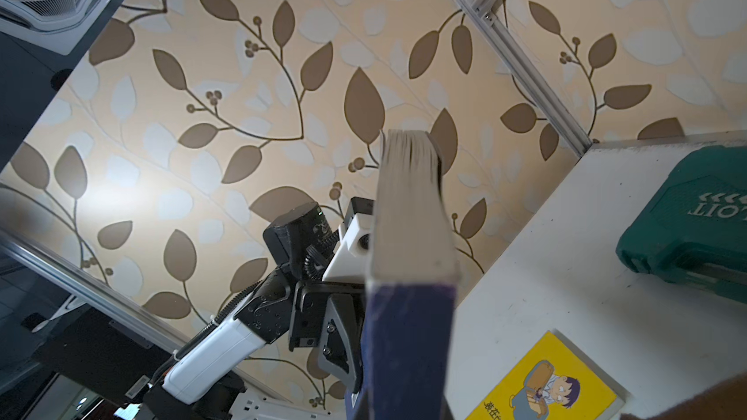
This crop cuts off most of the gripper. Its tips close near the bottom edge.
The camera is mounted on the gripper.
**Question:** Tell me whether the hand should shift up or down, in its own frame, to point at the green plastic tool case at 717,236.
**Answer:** down

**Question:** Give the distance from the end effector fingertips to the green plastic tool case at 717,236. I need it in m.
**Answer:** 0.447

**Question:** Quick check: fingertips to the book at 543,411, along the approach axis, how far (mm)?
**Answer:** 207

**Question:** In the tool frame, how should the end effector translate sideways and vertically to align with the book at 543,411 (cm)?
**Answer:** 20.4 right; 30.5 down

